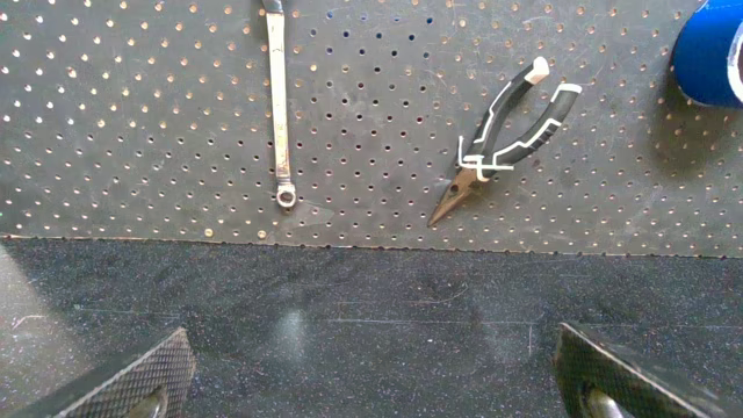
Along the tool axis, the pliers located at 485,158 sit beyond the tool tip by 0.241 m.
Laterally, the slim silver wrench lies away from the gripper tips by 0.086 m left.
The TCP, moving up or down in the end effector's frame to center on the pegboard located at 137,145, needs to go 0.023 m down.
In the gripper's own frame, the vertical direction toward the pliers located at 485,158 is down.
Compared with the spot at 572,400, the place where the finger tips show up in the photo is higher.
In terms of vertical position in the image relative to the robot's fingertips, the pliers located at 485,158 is further up.
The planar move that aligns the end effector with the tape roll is 0.243 m right and 0.047 m up.
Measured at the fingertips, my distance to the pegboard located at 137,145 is 0.322 m.
